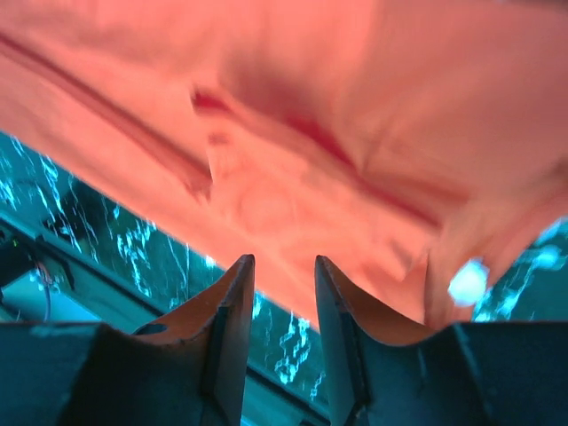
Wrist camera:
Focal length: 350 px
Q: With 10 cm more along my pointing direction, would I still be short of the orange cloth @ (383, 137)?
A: Nope.
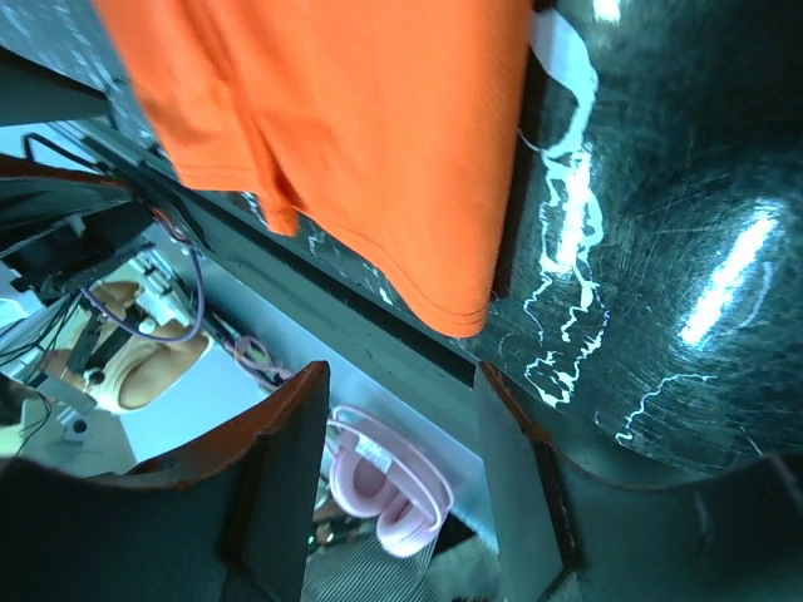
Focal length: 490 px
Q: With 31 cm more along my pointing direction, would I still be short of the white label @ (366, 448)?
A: Nope.
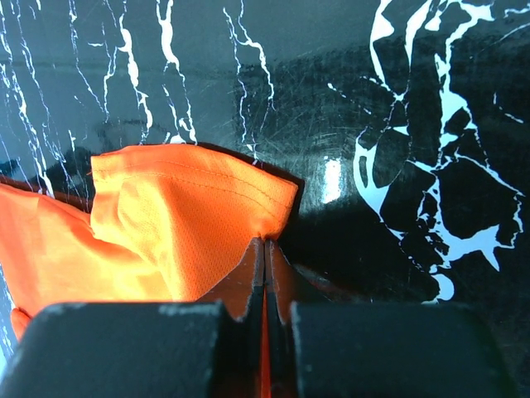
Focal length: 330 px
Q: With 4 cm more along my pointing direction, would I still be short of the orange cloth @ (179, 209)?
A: Nope.
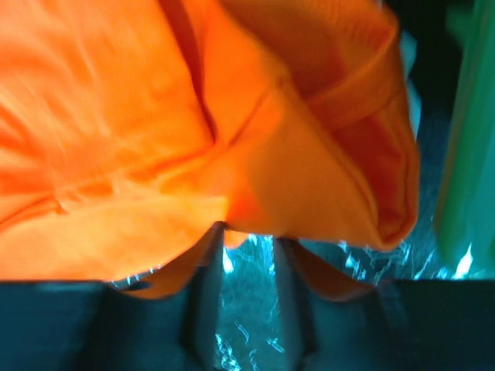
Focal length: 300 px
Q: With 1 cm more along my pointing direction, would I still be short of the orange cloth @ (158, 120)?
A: Yep.
